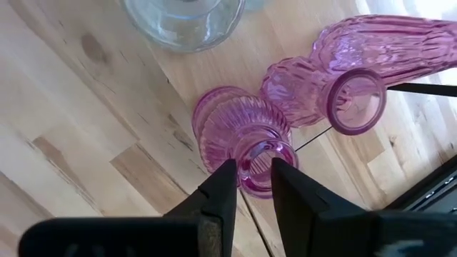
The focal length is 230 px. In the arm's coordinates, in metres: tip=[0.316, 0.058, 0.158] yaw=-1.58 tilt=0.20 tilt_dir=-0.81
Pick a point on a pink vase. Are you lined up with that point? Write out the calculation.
Pink vase: pixel (241, 128)
Where the gripper would land: (253, 165)
Error right in the image ≈ -0.001 m
Error up in the image ≈ 0.013 m
Image right, in the arm's axes = (cos(yaw), sin(yaw)) = (cos(-1.58), sin(-1.58)) = (-0.009, -1.000)
Image up, in the arm's axes = (-sin(yaw), cos(yaw)) = (1.000, -0.009)
Move = error right × image right + error up × image up = -0.001 × (-0.009, -1.000) + 0.013 × (1.000, -0.009) = (0.013, 0.001) m
Goal = tip + move = (0.316, 0.058) + (0.013, 0.001) = (0.329, 0.059) m
Distance to move = √(0.013² + 0.001²) = 0.013 m
Lined up (within 0.02 m)? 0.013 < 0.02, so yes
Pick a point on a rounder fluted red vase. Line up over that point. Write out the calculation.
Rounder fluted red vase: pixel (294, 88)
Where the gripper would land: (253, 165)
Error right in the image ≈ 0.056 m
Error up in the image ≈ 0.033 m
Image right, in the arm's axes = (cos(yaw), sin(yaw)) = (cos(-1.58), sin(-1.58)) = (-0.009, -1.000)
Image up, in the arm's axes = (-sin(yaw), cos(yaw)) = (1.000, -0.009)
Move = error right × image right + error up × image up = 0.056 × (-0.009, -1.000) + 0.033 × (1.000, -0.009) = (0.032, -0.056) m
Goal = tip + move = (0.316, 0.058) + (0.032, -0.056) = (0.348, 0.002) m
Distance to move = √(0.032² + (-0.056)²) = 0.064 m
Lined up already (within 0.02 m)? 0.064 ≥ 0.02, so no
